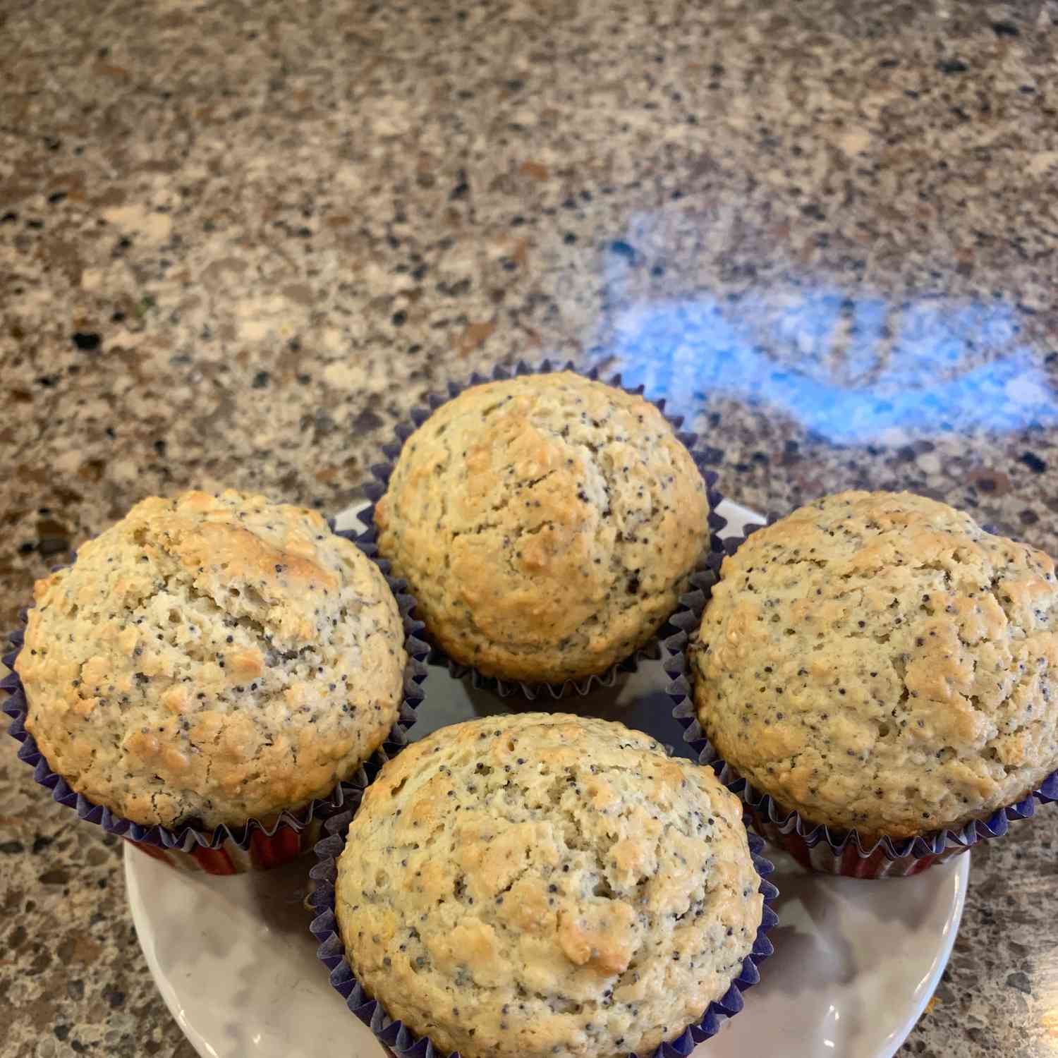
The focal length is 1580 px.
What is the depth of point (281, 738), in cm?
27.5
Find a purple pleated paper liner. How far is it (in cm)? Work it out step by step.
Location: (662, 630)
Endpoints: (412, 410), (662, 636)
Span in the image = sqrt((662 - 412)^2 + (636 - 410)^2) = 337 px
Real span ≈ 6.8 cm
Distance from the camera = focal length * real span / span in the image = 1580 * 6.8 / 337 = 31.9 cm
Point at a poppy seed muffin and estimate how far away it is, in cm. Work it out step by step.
Location: (213, 662)
Endpoints: (25, 691), (400, 630)
Span in the image = sqrt((400 - 25)^2 + (691 - 630)^2) = 380 px
Real span ≈ 6.7 cm
Distance from the camera = focal length * real span / span in the image = 1580 * 6.7 / 380 = 27.9 cm
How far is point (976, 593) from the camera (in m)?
0.274
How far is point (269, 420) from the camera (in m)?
0.402
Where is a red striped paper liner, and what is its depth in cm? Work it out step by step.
Location: (239, 856)
Endpoints: (129, 843), (317, 839)
Span in the image = sqrt((317 - 129)^2 + (843 - 839)^2) = 188 px
Real span ≈ 3.5 cm
Distance from the camera = focal length * real span / span in the image = 1580 * 3.5 / 188 = 29.4 cm
